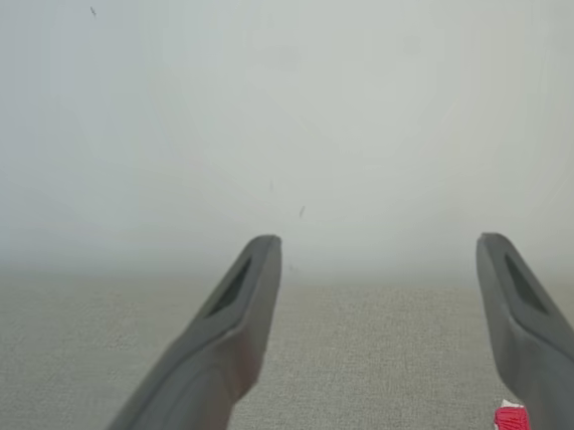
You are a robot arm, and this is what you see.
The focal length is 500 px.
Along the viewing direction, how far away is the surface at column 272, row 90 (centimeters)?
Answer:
Approx. 52.9 cm
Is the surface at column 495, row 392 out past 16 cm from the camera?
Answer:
Yes
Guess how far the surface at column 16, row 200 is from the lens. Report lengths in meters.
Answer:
Approx. 0.698 m
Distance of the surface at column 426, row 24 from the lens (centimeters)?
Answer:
Approx. 45.1 cm
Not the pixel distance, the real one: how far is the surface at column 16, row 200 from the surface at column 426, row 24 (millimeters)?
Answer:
Approx. 553 mm
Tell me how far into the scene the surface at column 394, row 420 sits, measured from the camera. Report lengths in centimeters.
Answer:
Approx. 34.2 cm
